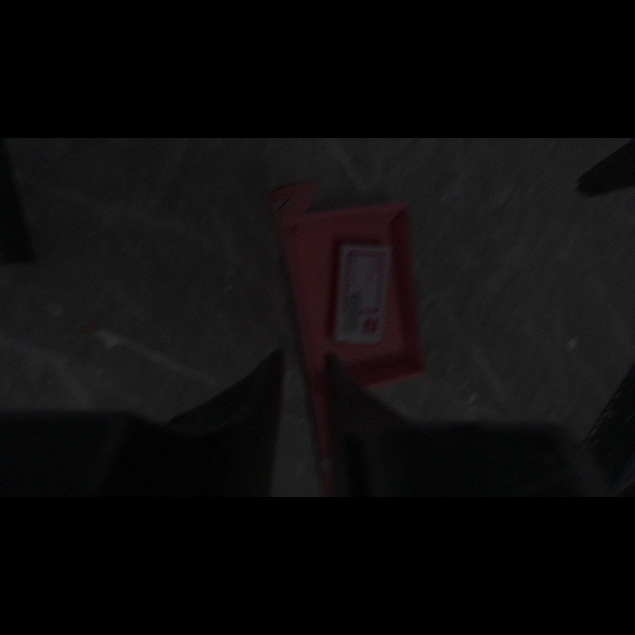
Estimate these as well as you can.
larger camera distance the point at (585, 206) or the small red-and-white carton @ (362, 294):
The point at (585, 206)
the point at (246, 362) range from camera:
10 in
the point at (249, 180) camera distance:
9 in
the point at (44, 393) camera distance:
9 in
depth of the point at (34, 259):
8 in
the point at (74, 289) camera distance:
9 in
